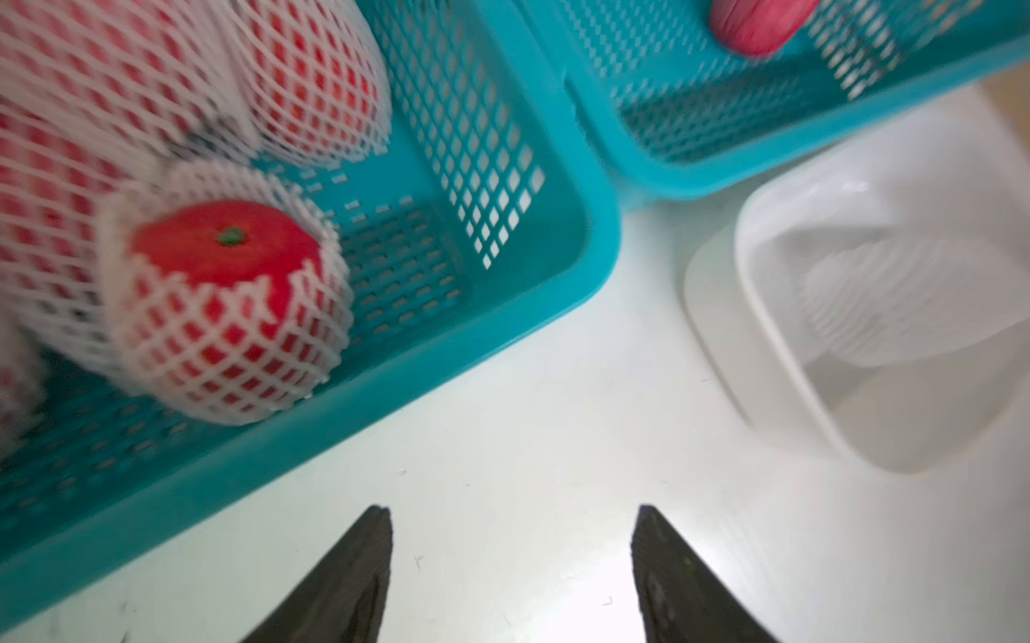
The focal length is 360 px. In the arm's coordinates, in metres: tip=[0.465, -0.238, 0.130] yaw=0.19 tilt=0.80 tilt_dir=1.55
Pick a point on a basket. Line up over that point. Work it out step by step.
Basket: pixel (112, 461)
Spot straight below the gripper: (472, 479)
Gap right in the image ≈ -0.173 m
Gap up in the image ≈ 0.012 m
Image right, in the arm's axes = (cos(yaw), sin(yaw)) = (cos(0.19), sin(0.19)) = (0.982, 0.189)
Image up, in the arm's axes = (-sin(yaw), cos(yaw)) = (-0.189, 0.982)
Move = gap right * image right + gap up * image up = -0.173 * (0.982, 0.189) + 0.012 * (-0.189, 0.982) = (-0.172, -0.021) m
New position = tip + move = (0.465, -0.238) + (-0.172, -0.021) = (0.293, -0.259) m
Length of the move = sqrt((-0.172)^2 + (-0.021)^2) = 0.173 m
Already lined up (within 0.02 m)? 0.173 >= 0.02, so no
